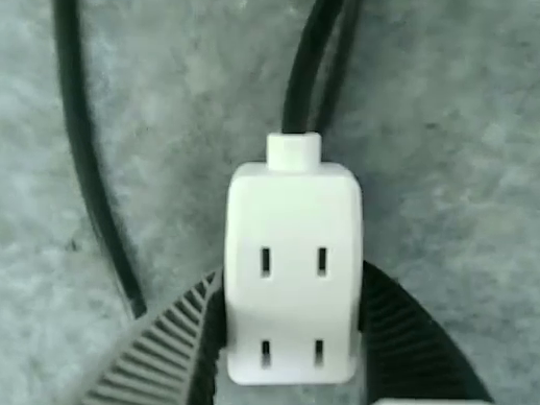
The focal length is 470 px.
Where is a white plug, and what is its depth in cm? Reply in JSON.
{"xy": [294, 216], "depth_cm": 9.7}
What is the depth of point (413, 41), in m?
0.105
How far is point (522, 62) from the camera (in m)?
0.107
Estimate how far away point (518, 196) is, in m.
0.118
